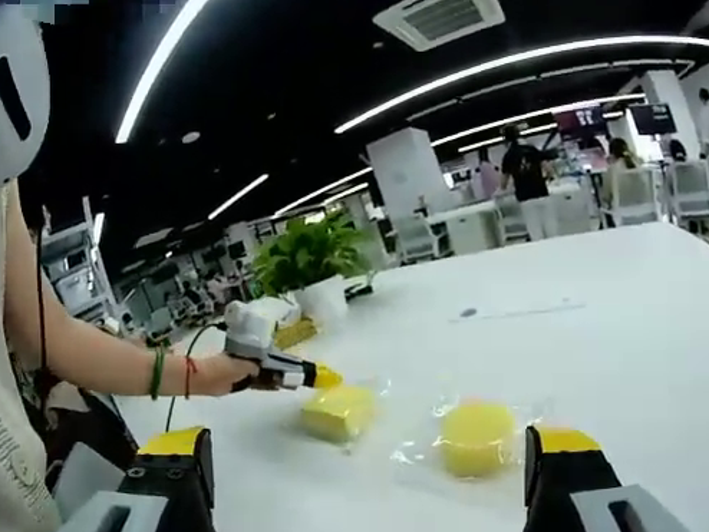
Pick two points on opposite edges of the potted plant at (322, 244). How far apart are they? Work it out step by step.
Actual span ≈ 29.1 cm
Edges: (295, 295), (341, 211)
Span in the image = √((341 − 295)² + (295 − 211)²) = 96 px
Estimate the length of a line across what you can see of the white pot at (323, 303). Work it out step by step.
Actual span ≈ 12.8 cm
Edges: (303, 312), (343, 295)
Span in the image = √((343 − 303)² + (312 − 295)²) = 43 px
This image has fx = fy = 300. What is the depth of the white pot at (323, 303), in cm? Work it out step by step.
Distance = focal length × actual span / span in the image = 300 × 12.8 / 43 = 89.3 cm
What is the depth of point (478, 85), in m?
3.980
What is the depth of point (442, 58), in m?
2.804
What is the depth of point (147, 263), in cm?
449.9
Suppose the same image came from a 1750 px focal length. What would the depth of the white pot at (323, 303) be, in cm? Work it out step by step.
Distance = focal length × actual span / span in the image = 1750 × 12.8 / 43 = 520.9 cm
